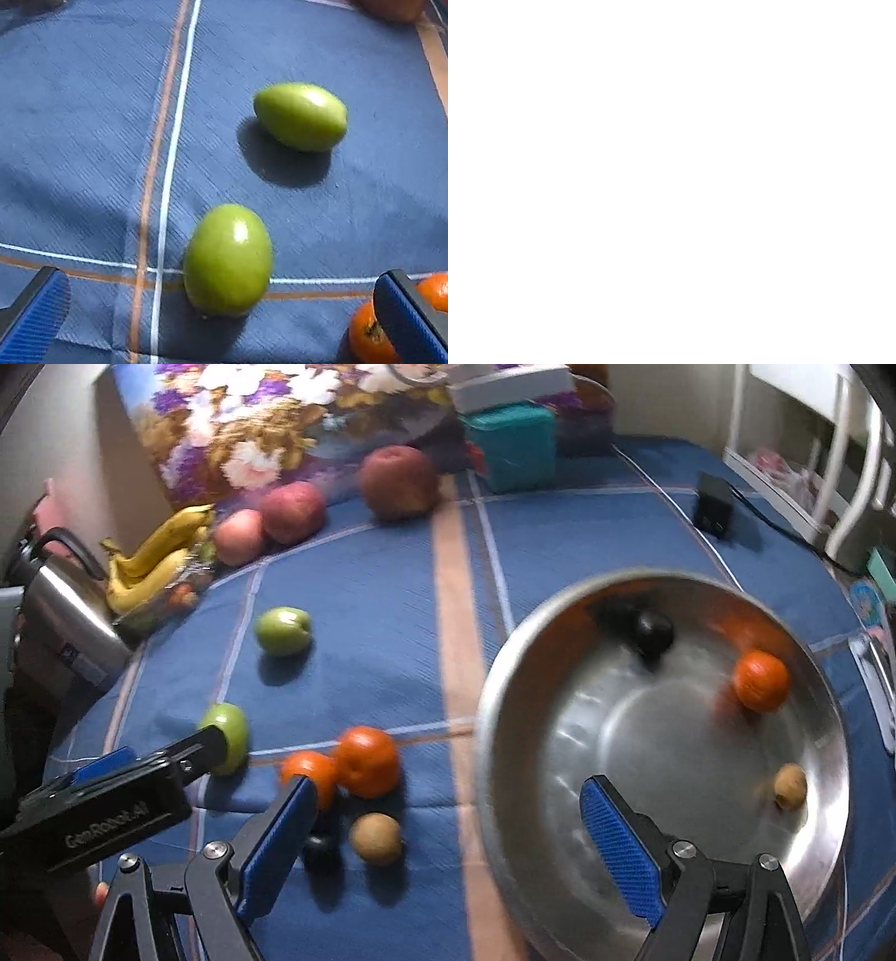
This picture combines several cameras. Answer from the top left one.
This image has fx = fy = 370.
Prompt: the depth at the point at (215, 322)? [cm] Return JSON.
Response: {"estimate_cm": 16.4}

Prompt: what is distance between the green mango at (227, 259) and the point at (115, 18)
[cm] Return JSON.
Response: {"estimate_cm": 19.7}

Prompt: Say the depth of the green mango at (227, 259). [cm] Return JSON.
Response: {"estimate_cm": 14.5}

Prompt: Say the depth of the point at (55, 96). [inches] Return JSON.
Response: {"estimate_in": 8.2}

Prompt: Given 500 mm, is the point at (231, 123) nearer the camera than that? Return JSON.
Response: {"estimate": true}

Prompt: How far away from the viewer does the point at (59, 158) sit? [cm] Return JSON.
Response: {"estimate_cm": 19.1}

